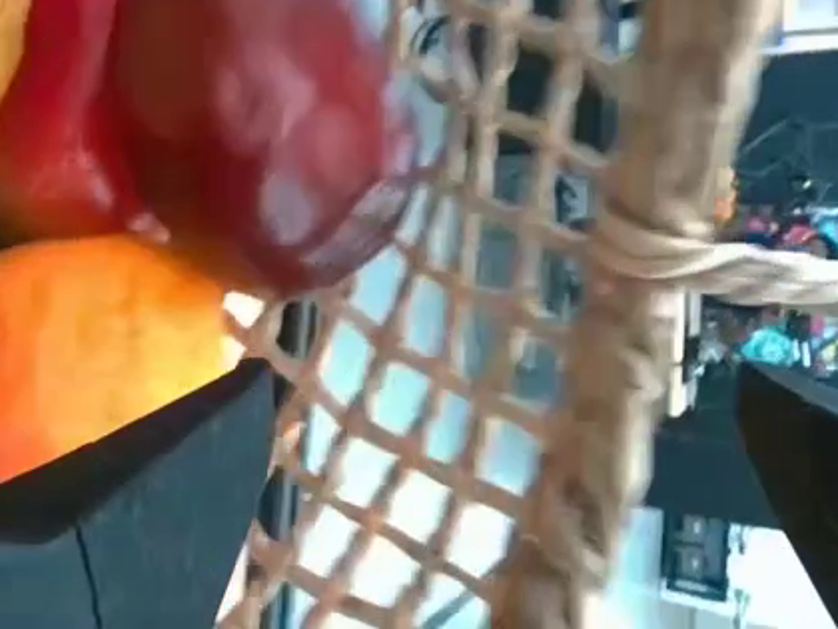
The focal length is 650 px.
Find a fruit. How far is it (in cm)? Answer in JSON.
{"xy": [270, 122], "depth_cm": 14.8}
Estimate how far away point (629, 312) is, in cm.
15.1
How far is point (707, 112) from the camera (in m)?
0.131
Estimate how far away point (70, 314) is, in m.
0.153
